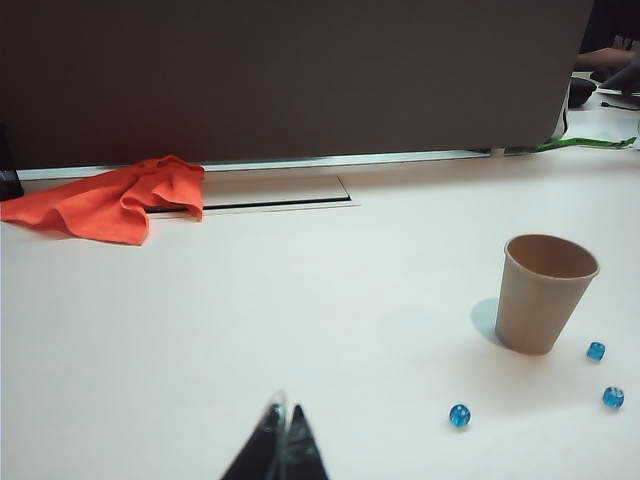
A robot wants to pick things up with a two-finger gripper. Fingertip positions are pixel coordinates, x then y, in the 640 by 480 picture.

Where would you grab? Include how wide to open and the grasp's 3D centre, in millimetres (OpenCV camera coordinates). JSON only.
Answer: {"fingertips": [[490, 266], [599, 301]], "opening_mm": 90, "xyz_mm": [188, 37, 401]}

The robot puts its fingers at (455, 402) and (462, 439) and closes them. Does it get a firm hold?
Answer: Yes

